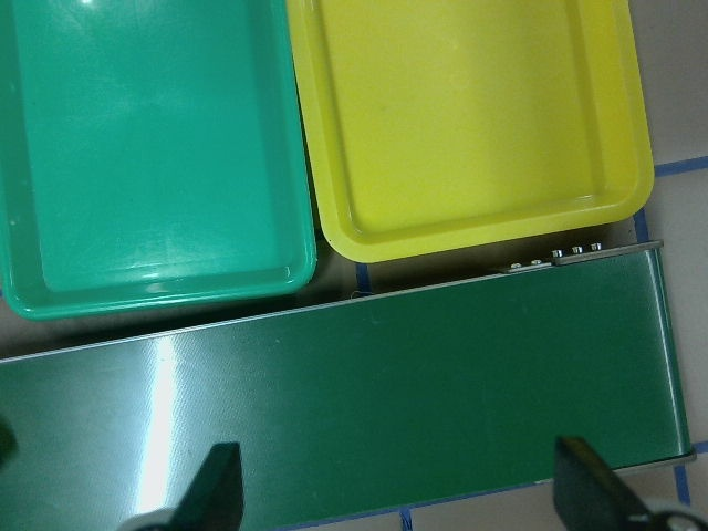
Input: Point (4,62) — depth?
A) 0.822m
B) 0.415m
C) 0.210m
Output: B)
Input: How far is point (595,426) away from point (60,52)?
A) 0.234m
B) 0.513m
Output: B)
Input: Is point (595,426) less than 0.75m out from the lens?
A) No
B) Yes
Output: B)
